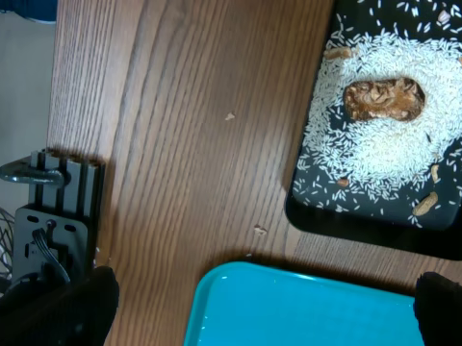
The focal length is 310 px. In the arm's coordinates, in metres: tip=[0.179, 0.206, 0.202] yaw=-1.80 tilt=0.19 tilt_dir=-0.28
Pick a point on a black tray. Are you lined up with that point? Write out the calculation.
Black tray: at (453, 239)
Where the gripper would land: (264, 152)
Offset right in the picture ≈ 0.188 m
Offset up in the picture ≈ -0.083 m
Picture right, in the arm's axes = (cos(yaw), sin(yaw)) = (cos(-1.80), sin(-1.80)) = (-0.227, -0.974)
Picture up, in the arm's axes = (-sin(yaw), cos(yaw)) = (0.974, -0.227)
Move = offset right × picture right + offset up × picture up = 0.188 × (-0.227, -0.974) + (-0.083) × (0.974, -0.227) = (-0.124, -0.164) m
New position = tip + move = (0.179, 0.206) + (-0.124, -0.164) = (0.055, 0.042) m
Length of the move = √((-0.124)² + (-0.164)²) = 0.206 m
Lined up (within 0.02 m)? 0.206 ≥ 0.02, so no
